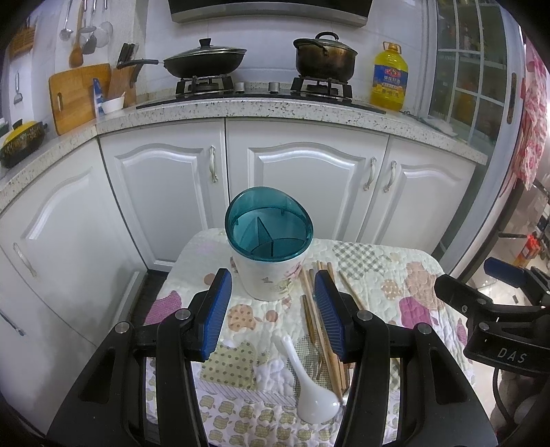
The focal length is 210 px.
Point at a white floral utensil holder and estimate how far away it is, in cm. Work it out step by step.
Position in the image: (266, 272)
Edge pixels: (224, 227), (304, 259)
Size in pixels = sqrt((304 - 224)^2 + (259 - 227)^2) = 86 px
True size ≈ 11.2 cm
Depth = focal length * true size / size in pixels = 210 * 11.2 / 86 = 27.3 cm
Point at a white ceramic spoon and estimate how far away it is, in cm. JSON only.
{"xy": [308, 385], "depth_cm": 21.8}
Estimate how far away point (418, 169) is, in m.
0.536
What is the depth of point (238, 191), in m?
0.613
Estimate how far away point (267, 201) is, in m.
0.333
